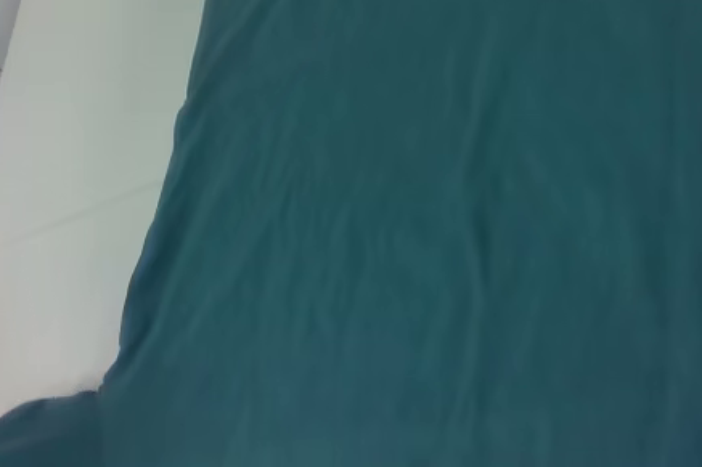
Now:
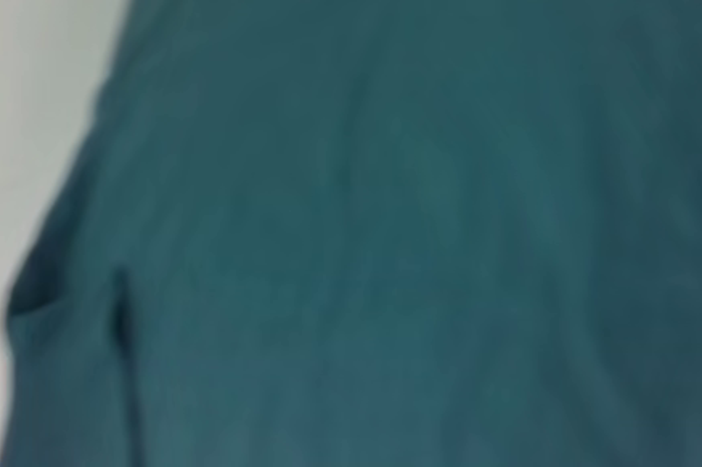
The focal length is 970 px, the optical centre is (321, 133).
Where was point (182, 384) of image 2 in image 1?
[313, 440]
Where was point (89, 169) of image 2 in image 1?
[179, 197]
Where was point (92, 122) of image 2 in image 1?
[178, 146]
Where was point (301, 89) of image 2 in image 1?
[420, 113]
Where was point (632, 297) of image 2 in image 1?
out of view
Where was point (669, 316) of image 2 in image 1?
out of view
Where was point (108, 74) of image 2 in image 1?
[191, 94]
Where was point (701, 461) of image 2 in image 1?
out of view
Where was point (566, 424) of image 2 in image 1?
out of view
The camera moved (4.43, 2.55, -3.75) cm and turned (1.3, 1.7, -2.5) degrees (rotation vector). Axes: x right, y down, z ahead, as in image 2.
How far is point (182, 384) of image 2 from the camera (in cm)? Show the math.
In image 1: (313, 440)
Lens distortion: small
Corrected for the turn = (313, 440) rotated by (-1.3, -1.7, 2.5) degrees = (270, 463)
Disparity in x = 270 − 182 = 88 px
Pixels from centre = 270 − 321 = -51 px
Depth = (focal length × move right − pixels from centre × move ahead) ÷ disparity = (970 × 4.43 − (-51) × (-3.75)) ÷ 88 = (4297.1 − 191.25) ÷ 88 = 4105.85 ÷ 88 = 46.7 cm
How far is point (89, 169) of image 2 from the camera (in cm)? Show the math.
In image 1: (179, 197)
Lens distortion: small
Corrected for the turn = (179, 197) rotated by (-1.3, -1.7, 2.5) degrees = (146, 213)
Disparity in x = 146 − 89 = 57 px
Pixels from centre = 146 − 321 = -175 px
Depth = (focal length × move right − pixels from centre × move ahead) ÷ disparity = (970 × 4.43 − (-175) × (-3.75)) ÷ 57 = (4297.1 − 656.25) ÷ 57 = 3640.85 ÷ 57 = 63.9 cm
